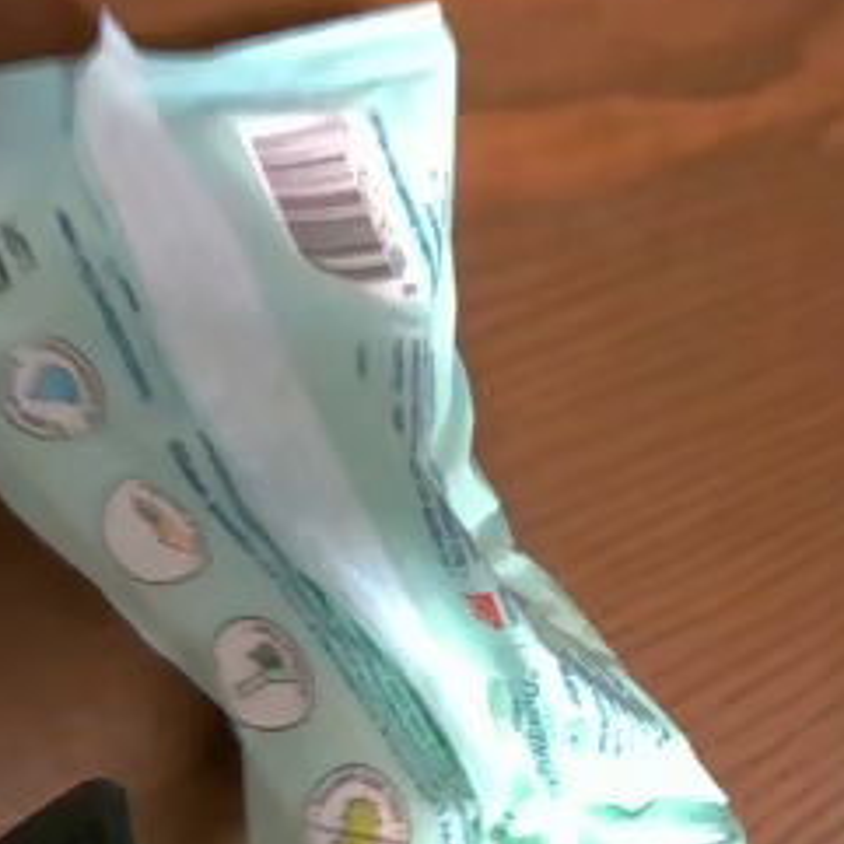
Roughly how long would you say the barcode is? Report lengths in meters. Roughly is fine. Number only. 0.02
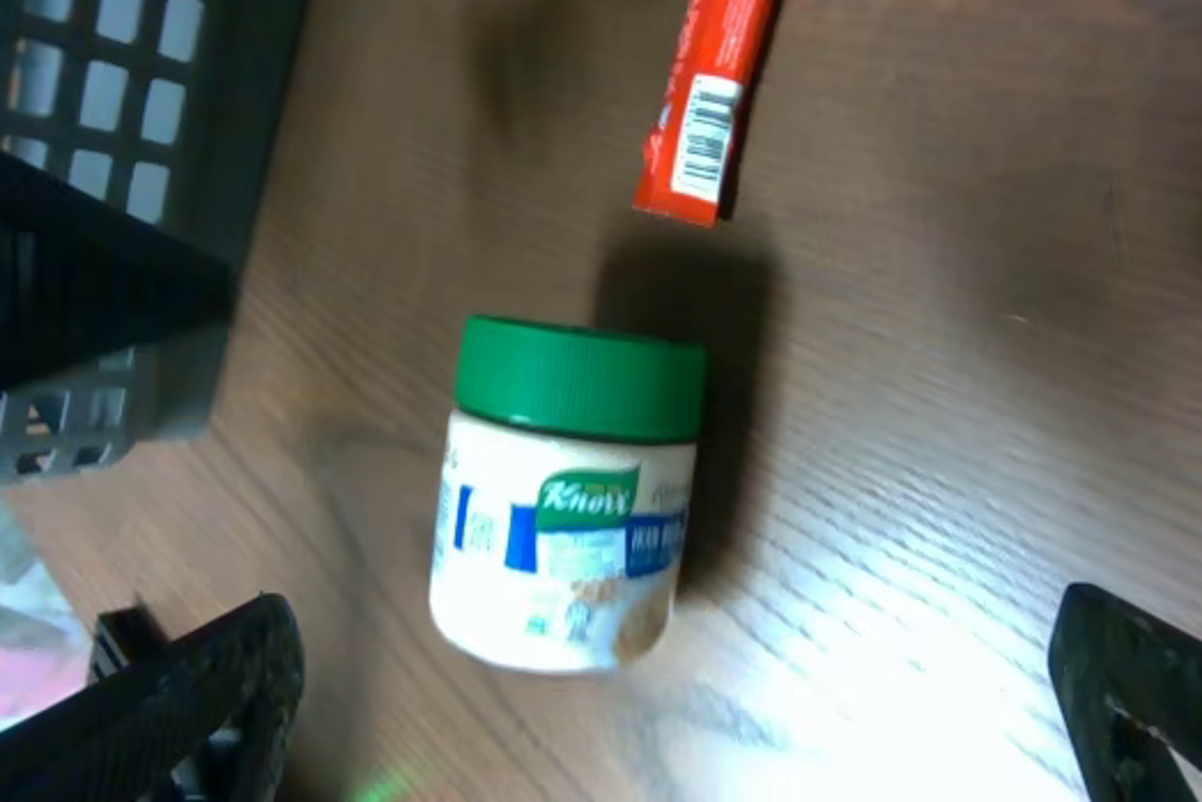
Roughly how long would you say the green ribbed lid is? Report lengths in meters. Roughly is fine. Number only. 0.06
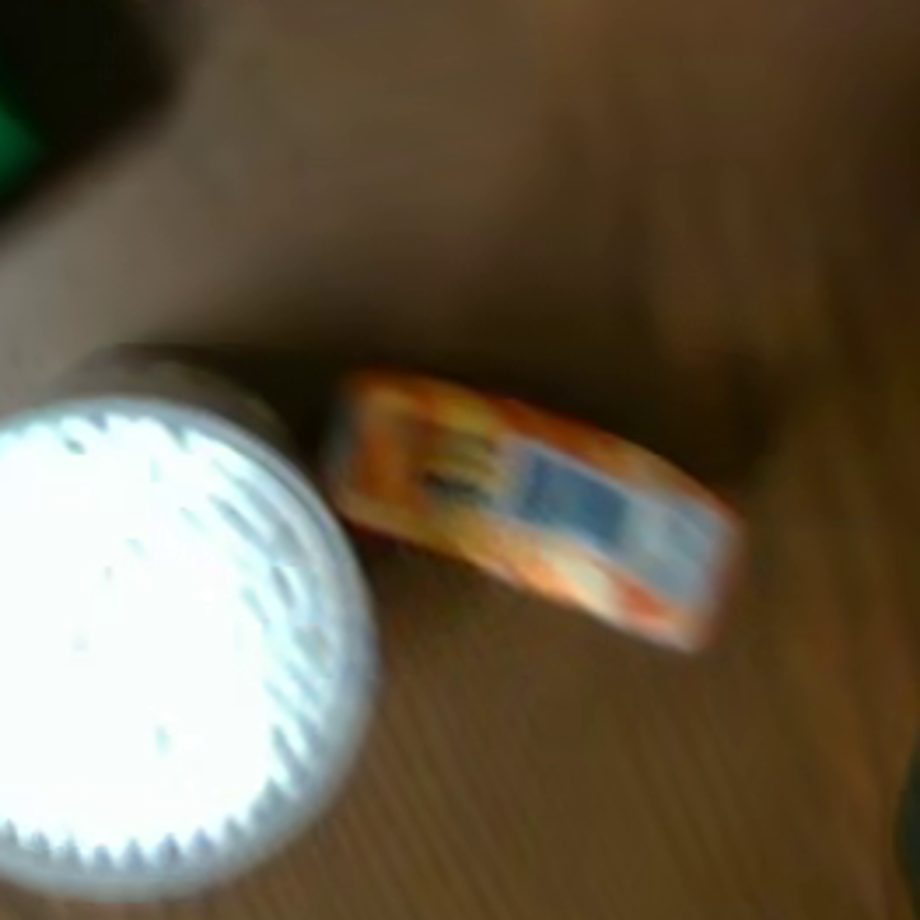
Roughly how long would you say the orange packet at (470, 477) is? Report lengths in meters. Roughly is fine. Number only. 0.08
